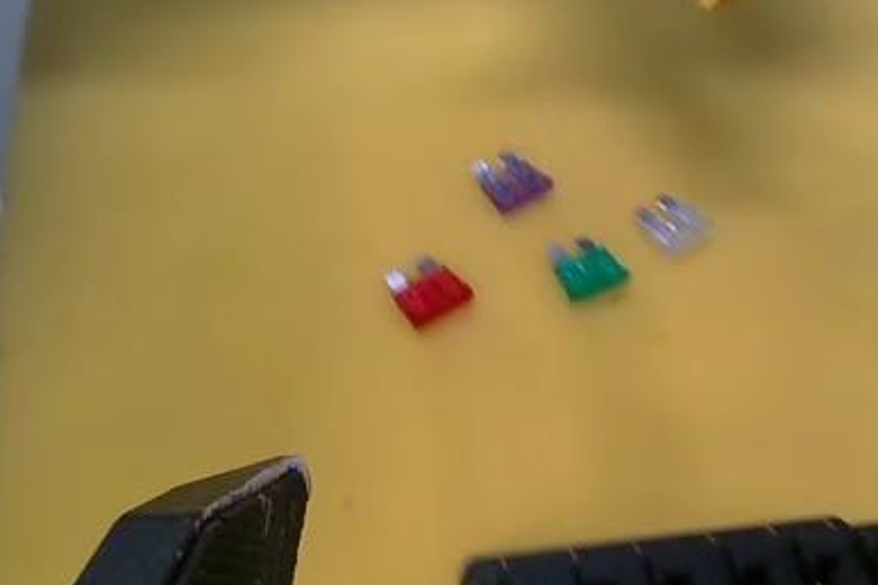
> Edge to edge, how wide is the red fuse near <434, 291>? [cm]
1.7 centimetres
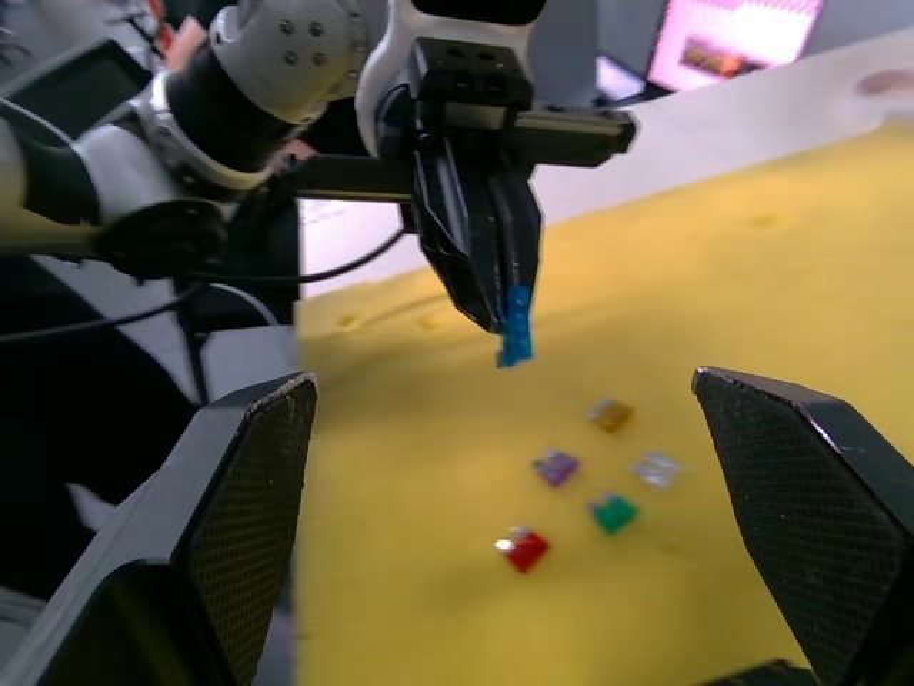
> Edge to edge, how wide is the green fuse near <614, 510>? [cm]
1.9 centimetres
